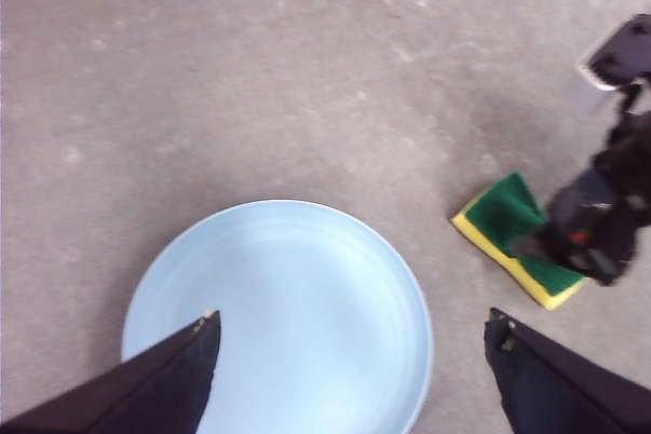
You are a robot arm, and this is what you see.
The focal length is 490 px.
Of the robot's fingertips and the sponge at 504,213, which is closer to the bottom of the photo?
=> the robot's fingertips
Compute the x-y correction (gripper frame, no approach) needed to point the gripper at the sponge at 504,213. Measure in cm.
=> 11.9 cm right, 5.6 cm down
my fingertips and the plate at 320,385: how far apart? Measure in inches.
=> 1.4 in
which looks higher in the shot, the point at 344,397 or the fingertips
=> the fingertips
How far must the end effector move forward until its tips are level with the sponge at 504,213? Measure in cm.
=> 26.6 cm
